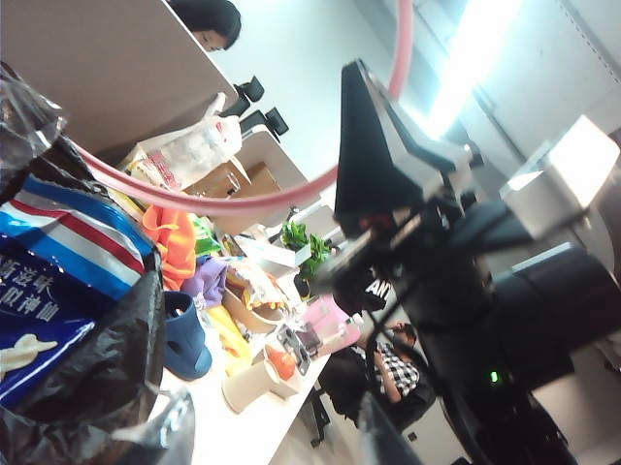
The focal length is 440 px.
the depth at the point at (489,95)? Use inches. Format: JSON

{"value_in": 150.4}

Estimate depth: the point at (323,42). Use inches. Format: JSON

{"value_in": 202.6}

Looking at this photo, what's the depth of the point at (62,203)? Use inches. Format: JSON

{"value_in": 9.4}

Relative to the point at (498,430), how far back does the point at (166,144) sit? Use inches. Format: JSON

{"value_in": 23.4}

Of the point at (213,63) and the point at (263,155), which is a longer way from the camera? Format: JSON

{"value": "point at (263,155)"}

